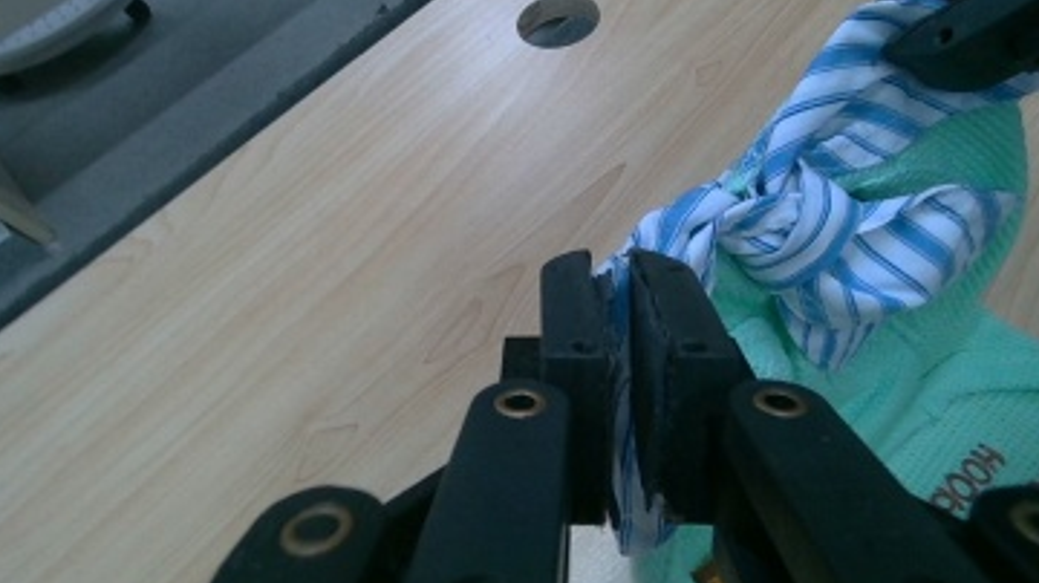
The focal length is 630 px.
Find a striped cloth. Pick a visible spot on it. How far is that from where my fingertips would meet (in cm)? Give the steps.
Where the fingertips would meet: pixel (599, 310), depth ~ 11.4 cm
Striped cloth: pixel (852, 261), depth ~ 11.2 cm
Forward = object depth - fingertip depth = 11.2 - 11.4 = -0.2 cm
Right of the fingertips ~ 4.5 cm
Down from the fingertips ~ -0.9 cm
Total distance = sqrt(forward**2 + right**2 + down**2) = sqrt((-0.2)**2 + 4.5**2 + (-0.9)**2) = 4.6 cm
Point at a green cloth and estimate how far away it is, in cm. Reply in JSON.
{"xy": [979, 411], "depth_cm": 21.3}
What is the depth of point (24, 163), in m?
1.237
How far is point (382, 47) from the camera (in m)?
0.383
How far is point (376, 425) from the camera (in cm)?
26.0
